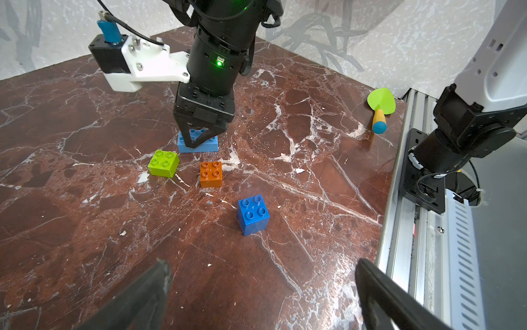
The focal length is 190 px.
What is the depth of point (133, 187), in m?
0.267
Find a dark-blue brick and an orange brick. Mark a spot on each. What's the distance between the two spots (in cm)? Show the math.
Dark-blue brick: at (253, 212), depth ≈ 22.5 cm
Orange brick: at (211, 174), depth ≈ 27.5 cm
Gap in the image plane ≈ 7.7 cm
Depth gap = 27.5 - 22.5 = 5.0 cm
Straight-line distance = √(gap in the image plane² + depth gap²) = √(7.7² + 5.0²) = 9.2 cm
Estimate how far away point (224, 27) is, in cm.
17.5
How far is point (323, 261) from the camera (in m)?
0.243
